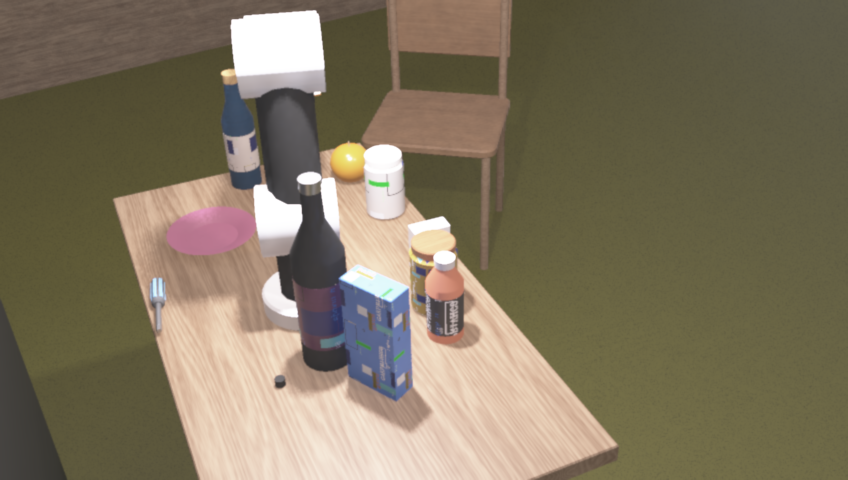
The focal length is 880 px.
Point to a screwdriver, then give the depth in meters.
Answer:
(158, 300), 1.389 meters

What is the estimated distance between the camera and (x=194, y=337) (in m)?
1.341

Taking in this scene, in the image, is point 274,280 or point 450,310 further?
point 274,280

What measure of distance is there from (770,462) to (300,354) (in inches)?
59.16

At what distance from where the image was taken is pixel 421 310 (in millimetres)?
1363

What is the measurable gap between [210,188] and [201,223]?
13.7 cm

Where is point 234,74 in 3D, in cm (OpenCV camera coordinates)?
(-34.5, -30.1, 159.5)

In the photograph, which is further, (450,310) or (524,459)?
(450,310)

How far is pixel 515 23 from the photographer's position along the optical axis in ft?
16.243

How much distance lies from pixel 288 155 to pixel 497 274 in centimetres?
181.3

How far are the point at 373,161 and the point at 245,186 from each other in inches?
12.09

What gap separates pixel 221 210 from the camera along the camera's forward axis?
1.617 metres

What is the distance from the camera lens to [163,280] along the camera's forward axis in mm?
1443

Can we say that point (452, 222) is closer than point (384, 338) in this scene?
No

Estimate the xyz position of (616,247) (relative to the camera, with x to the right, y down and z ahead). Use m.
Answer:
(0.678, 0.026, 3.091)

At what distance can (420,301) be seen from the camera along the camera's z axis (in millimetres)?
1354

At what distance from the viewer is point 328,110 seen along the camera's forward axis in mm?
4067

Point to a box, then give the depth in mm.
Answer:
[377, 331], 1165 mm

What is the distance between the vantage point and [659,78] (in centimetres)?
428.1
